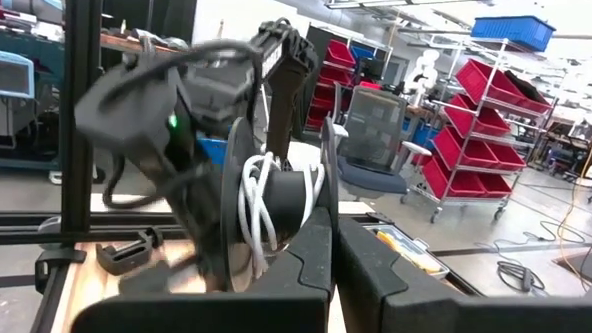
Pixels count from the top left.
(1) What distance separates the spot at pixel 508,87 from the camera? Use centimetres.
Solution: 304.7 cm.
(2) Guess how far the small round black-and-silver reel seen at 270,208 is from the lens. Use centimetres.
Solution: It's about 12.1 cm away.
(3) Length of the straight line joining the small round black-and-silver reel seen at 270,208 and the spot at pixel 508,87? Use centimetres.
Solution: That's roughly 365.1 cm.
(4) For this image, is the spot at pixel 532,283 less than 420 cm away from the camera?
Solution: yes
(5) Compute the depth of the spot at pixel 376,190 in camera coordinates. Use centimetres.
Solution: I'd say 226.9 cm.
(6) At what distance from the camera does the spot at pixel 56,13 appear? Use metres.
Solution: Approximately 1.871 m.
